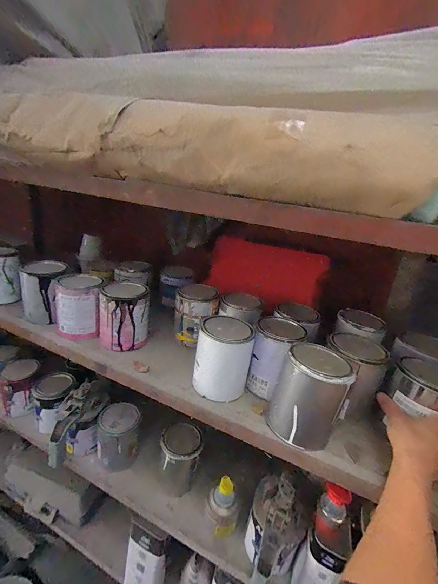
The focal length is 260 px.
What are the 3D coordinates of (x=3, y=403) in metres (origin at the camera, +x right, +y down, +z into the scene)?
(-0.648, 0.336, 0.792)

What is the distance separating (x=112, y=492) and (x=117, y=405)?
0.693 feet

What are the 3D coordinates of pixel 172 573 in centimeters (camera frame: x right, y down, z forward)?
(-12.6, 75.9, 70.9)

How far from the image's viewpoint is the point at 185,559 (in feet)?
2.33

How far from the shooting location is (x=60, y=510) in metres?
0.85

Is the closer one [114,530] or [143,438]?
[143,438]

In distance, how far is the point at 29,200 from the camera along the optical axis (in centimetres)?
67.7

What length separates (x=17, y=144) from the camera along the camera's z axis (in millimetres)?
426

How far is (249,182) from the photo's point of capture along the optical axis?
0.31 m

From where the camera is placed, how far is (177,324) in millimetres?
641

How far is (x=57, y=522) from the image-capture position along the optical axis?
2.758 feet

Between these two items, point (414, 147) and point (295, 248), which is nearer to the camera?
point (414, 147)

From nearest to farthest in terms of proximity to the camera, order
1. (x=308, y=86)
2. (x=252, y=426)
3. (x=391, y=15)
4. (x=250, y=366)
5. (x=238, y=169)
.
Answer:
(x=238, y=169), (x=308, y=86), (x=252, y=426), (x=250, y=366), (x=391, y=15)

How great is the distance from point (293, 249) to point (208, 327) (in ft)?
1.53

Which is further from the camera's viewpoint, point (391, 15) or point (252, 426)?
point (391, 15)

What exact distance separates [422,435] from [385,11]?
98.6 cm

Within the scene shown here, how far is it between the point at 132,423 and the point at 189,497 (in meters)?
0.23

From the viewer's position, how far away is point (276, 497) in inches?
20.60

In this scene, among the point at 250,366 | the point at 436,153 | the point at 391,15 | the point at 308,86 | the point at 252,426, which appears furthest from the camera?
the point at 391,15

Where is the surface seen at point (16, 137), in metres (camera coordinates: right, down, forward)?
(-0.320, -0.244, 0.416)

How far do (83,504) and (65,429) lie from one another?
16.78 inches

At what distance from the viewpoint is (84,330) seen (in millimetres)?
612

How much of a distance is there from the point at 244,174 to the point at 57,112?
310mm
